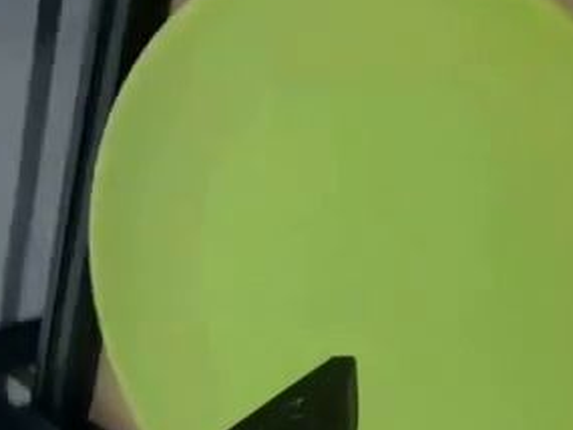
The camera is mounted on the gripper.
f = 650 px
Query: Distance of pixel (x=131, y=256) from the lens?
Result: About 30.4 cm.
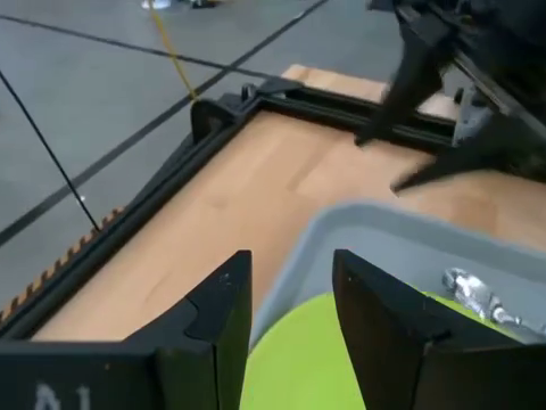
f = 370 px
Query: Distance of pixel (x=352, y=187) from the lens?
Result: About 46.0 cm.
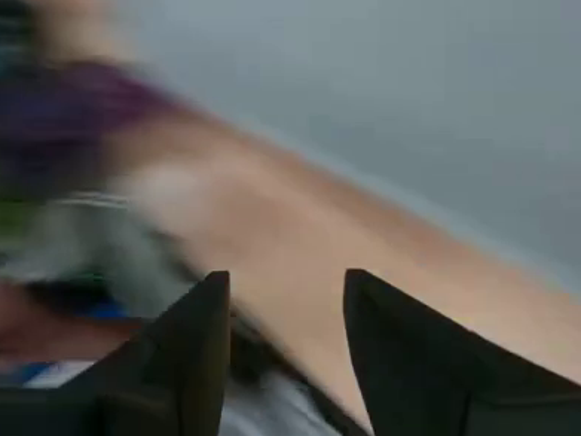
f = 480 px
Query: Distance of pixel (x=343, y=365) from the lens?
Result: About 35.9 cm.
